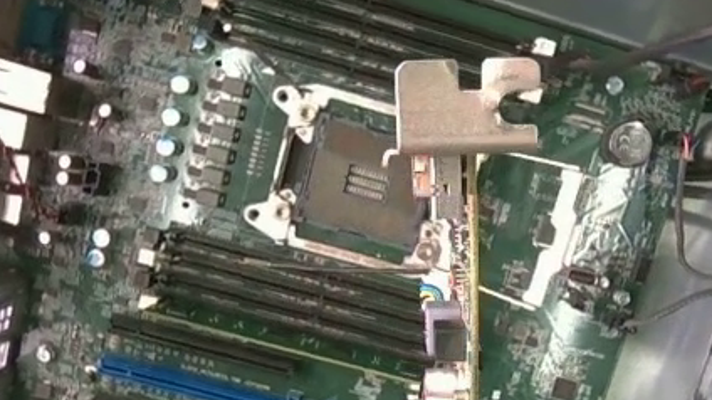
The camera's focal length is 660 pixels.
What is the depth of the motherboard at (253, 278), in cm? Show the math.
Actual size ≈ 29.8 cm
Edge pixels: (1, 201), (607, 386)
Size in the image = √((607 − 1)² + (386 − 201)²) = 634 px
Depth = focal length × actual size ÷ size in the image = 660 × 29.8 ÷ 634 = 31.0 cm
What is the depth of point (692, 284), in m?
0.332
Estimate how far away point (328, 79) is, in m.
0.302
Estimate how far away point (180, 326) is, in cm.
31.8
